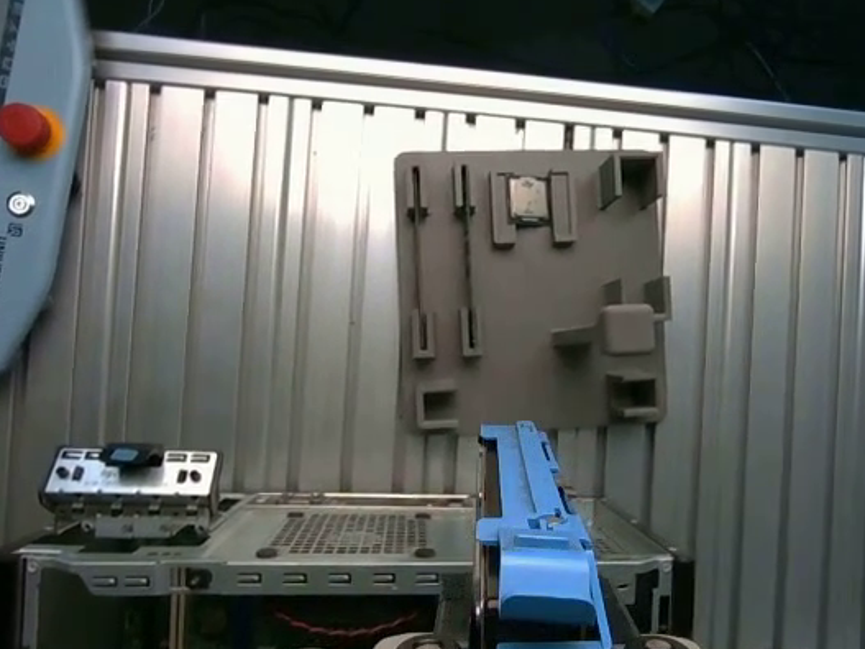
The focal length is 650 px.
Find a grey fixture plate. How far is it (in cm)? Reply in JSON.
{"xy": [534, 293], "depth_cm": 50.5}
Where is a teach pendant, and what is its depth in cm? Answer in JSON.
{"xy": [9, 163], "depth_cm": 43.9}
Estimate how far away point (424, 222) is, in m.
0.496
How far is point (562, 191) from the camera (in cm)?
50.2
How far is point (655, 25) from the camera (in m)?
1.372
